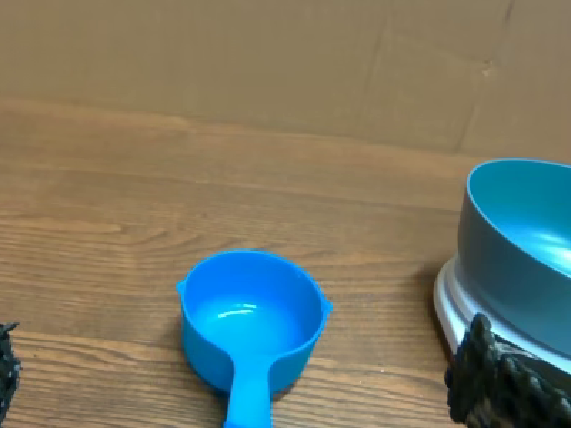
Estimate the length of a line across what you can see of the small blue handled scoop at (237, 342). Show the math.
Physical size ≈ 7.3 cm
Edges: (182, 320), (301, 369)
Apparent size = √((301 − 182)² + (369 − 320)²) = 129 px
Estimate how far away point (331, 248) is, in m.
0.405
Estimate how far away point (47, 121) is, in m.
0.553
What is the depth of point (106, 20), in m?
0.560
